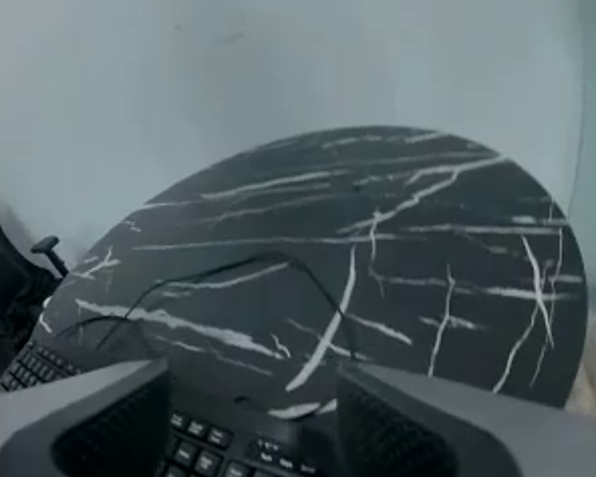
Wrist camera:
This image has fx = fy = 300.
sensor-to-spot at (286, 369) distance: 257 millimetres
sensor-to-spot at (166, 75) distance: 690 millimetres
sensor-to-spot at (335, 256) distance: 358 millimetres
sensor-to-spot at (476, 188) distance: 386 millimetres
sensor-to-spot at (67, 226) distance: 1093 millimetres
